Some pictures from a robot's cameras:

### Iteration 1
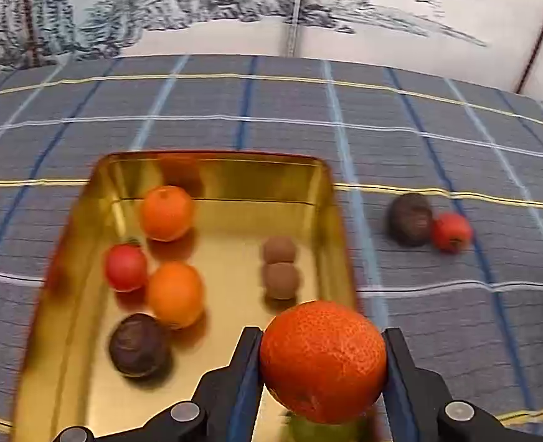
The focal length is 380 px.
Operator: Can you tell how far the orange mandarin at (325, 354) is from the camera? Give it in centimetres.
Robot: Roughly 9.1 centimeters.
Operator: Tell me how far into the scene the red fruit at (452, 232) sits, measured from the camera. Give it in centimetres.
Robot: Roughly 27.2 centimeters from the viewpoint.
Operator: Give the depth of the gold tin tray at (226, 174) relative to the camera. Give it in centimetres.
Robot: Close to 29.0 centimeters.

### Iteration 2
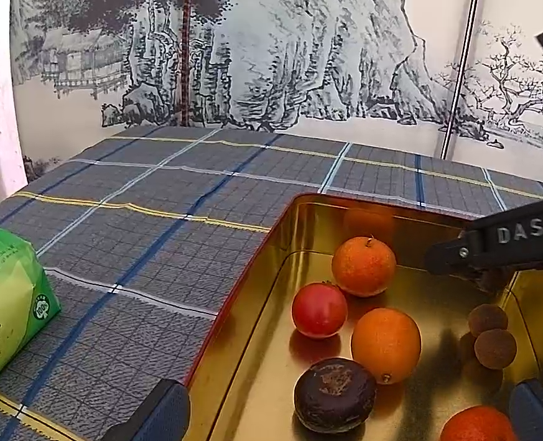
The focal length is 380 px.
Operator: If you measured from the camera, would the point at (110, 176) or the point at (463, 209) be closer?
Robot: Closer: the point at (463, 209)
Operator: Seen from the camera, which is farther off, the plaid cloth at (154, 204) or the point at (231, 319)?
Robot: The plaid cloth at (154, 204) is deeper.

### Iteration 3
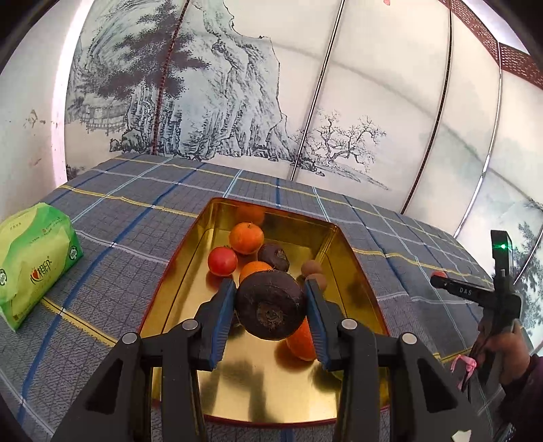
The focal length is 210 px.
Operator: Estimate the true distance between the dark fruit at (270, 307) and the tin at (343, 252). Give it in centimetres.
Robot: About 17.3 centimeters.
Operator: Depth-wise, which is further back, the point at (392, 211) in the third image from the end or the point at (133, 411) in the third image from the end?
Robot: The point at (392, 211) in the third image from the end, I'd say.

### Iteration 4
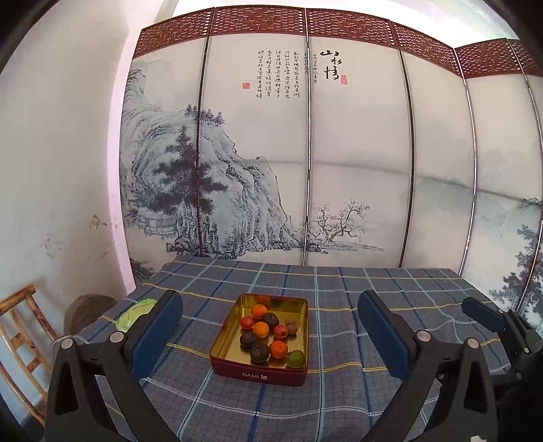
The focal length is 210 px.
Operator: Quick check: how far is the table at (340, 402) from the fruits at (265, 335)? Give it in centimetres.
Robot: About 21.8 centimeters, straight-line.
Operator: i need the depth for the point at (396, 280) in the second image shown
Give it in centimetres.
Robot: That's 25.6 centimeters.
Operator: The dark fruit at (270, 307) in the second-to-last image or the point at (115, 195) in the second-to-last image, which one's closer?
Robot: The dark fruit at (270, 307) in the second-to-last image is closest.
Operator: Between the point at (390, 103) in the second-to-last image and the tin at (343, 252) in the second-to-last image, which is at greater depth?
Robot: The more distant is the point at (390, 103) in the second-to-last image.
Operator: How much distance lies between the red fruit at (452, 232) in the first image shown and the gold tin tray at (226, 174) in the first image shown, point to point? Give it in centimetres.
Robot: Roughly 17.9 centimeters in a straight line.
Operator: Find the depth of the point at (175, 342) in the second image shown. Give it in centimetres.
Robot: Roughly 20.5 centimeters from the viewpoint.
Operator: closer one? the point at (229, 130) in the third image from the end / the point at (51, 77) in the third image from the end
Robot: I'd say the point at (229, 130) in the third image from the end.
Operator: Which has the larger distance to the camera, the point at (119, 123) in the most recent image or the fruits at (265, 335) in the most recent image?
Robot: My answer is the point at (119, 123) in the most recent image.
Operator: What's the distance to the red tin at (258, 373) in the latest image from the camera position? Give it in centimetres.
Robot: I'd estimate 29.6 centimeters.
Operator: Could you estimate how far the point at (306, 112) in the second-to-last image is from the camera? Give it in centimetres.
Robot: Its depth is about 58.9 centimeters.
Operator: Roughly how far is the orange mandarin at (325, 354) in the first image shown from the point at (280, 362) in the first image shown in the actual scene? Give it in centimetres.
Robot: Around 1.2 centimeters.
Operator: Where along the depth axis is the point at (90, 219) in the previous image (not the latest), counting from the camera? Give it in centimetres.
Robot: That's 22.0 centimeters.
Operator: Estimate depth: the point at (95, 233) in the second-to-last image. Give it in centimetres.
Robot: The point at (95, 233) in the second-to-last image sits about 20.1 centimeters away.
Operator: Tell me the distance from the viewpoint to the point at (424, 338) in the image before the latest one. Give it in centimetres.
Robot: Roughly 18.4 centimeters from the viewpoint.
